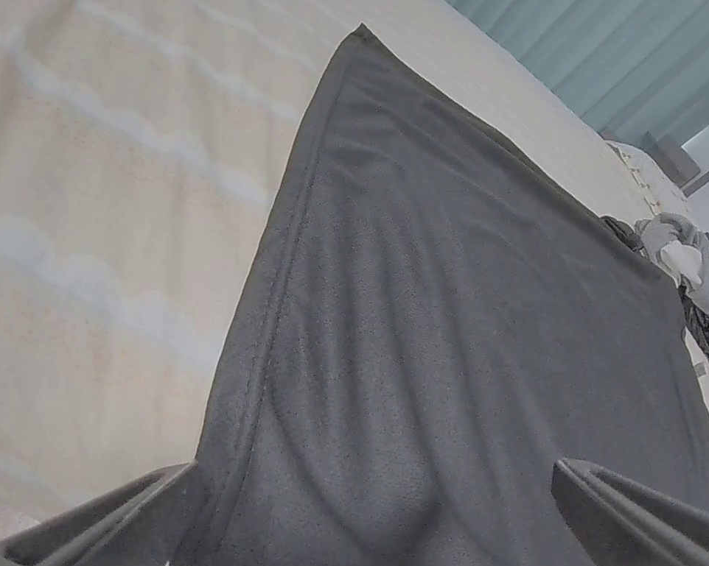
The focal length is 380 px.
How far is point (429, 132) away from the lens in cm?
28.7

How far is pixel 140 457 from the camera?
0.10 metres

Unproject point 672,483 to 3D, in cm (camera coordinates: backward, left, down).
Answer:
(-23.3, -26.2, 16.9)

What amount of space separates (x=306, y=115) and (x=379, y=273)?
0.11m

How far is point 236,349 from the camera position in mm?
123

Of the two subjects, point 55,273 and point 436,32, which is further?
point 436,32

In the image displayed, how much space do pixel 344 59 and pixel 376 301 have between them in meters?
0.22

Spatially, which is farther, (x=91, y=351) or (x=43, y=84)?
(x=43, y=84)

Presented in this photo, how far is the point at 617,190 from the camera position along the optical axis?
2.418 feet

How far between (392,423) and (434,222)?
12.7cm

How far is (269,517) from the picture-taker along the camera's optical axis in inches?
3.98

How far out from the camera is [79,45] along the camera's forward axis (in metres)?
0.15

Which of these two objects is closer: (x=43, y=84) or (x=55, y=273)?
(x=55, y=273)

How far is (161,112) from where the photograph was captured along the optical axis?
16.1 cm

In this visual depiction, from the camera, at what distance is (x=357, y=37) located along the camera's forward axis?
0.32 meters

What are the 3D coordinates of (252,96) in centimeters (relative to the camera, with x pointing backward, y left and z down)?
(-20.4, 6.0, -10.8)

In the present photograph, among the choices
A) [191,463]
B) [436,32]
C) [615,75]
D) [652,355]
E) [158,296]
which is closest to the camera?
[191,463]

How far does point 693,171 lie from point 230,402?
6.600 feet

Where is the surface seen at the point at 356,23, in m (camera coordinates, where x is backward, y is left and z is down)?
(-0.367, 0.001, -0.283)

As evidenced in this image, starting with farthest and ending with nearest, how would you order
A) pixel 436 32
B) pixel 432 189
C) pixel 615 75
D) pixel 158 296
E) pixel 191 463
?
pixel 615 75, pixel 436 32, pixel 432 189, pixel 158 296, pixel 191 463

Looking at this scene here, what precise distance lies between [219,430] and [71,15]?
23.2 centimetres

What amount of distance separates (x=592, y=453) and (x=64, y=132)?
1.043 ft

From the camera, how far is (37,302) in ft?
0.32
